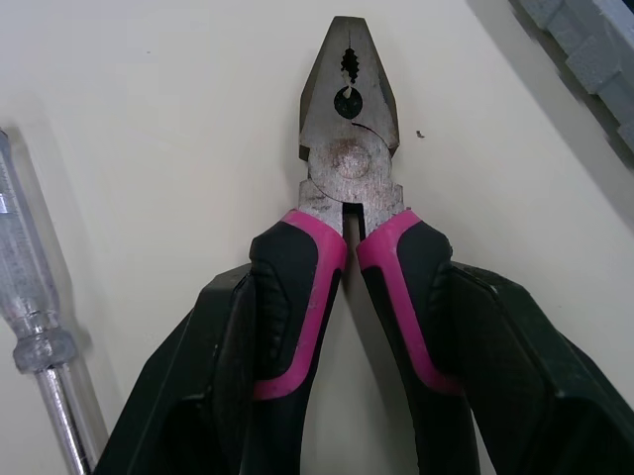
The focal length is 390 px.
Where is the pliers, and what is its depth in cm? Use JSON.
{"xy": [349, 121], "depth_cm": 10.4}
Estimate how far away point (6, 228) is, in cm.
9.6
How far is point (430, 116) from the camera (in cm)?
11.3
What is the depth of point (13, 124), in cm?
10.8
